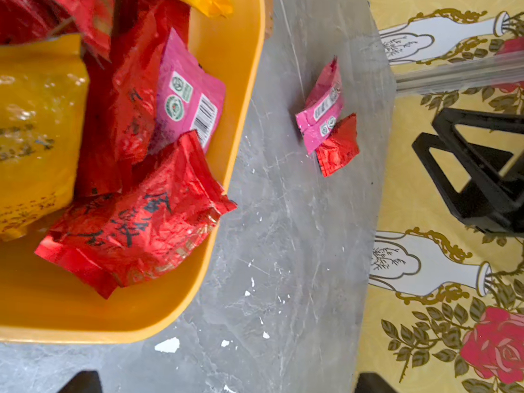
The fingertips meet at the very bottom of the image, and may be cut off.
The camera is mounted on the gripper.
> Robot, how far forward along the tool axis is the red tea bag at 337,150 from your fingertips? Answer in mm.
roughly 376 millimetres
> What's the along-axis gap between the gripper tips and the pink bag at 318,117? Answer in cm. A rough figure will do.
roughly 34 centimetres
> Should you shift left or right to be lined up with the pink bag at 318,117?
right
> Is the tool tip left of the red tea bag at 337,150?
yep
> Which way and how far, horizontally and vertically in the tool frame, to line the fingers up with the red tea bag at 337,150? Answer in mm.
right by 165 millimetres; down by 42 millimetres
